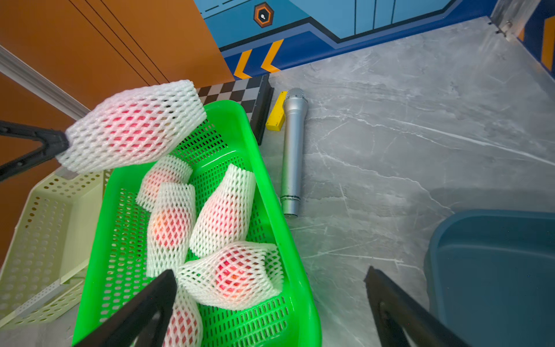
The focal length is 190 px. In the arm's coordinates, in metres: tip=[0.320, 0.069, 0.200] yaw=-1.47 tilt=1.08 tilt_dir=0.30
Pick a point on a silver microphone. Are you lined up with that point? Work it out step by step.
Silver microphone: at (292, 156)
Spot straight below the gripper: (307, 291)
Offset right in the picture: about -0.021 m
Offset up in the picture: about 0.183 m
Picture right, in the arm's axes = (cos(yaw), sin(yaw)) = (cos(-1.47), sin(-1.47)) = (0.101, -0.995)
Picture up, in the arm's axes = (-sin(yaw), cos(yaw)) = (0.995, 0.101)
Move = offset right * picture right + offset up * picture up = -0.021 * (0.101, -0.995) + 0.183 * (0.995, 0.101) = (0.180, 0.039) m
Target = tip + move = (0.320, 0.069) + (0.180, 0.039) = (0.500, 0.108) m
Distance to move = sqrt(0.180^2 + 0.039^2) = 0.184 m
Lined up (within 0.02 m)? 0.184 >= 0.02, so no
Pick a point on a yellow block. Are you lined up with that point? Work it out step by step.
Yellow block: at (276, 111)
Spot straight below the gripper: (307, 291)
Offset right in the picture: about -0.052 m
Offset up in the picture: about 0.305 m
Picture right, in the arm's axes = (cos(yaw), sin(yaw)) = (cos(-1.47), sin(-1.47)) = (0.101, -0.995)
Picture up, in the arm's axes = (-sin(yaw), cos(yaw)) = (0.995, 0.101)
Move = offset right * picture right + offset up * picture up = -0.052 * (0.101, -0.995) + 0.305 * (0.995, 0.101) = (0.298, 0.083) m
Target = tip + move = (0.320, 0.069) + (0.298, 0.083) = (0.618, 0.152) m
Distance to move = sqrt(0.298^2 + 0.083^2) = 0.309 m
Lined up (within 0.02 m)? 0.309 >= 0.02, so no
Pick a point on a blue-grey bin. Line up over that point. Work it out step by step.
Blue-grey bin: at (495, 270)
Spot straight below the gripper: (307, 291)
Offset right in the picture: about 0.176 m
Offset up in the picture: about 0.021 m
Picture right, in the arm's axes = (cos(yaw), sin(yaw)) = (cos(-1.47), sin(-1.47)) = (0.101, -0.995)
Picture up, in the arm's axes = (-sin(yaw), cos(yaw)) = (0.995, 0.101)
Move = offset right * picture right + offset up * picture up = 0.176 * (0.101, -0.995) + 0.021 * (0.995, 0.101) = (0.039, -0.173) m
Target = tip + move = (0.320, 0.069) + (0.039, -0.173) = (0.359, -0.104) m
Distance to move = sqrt(0.039^2 + (-0.173)^2) = 0.177 m
Lined up before moving (within 0.02 m)? 0.177 >= 0.02, so no
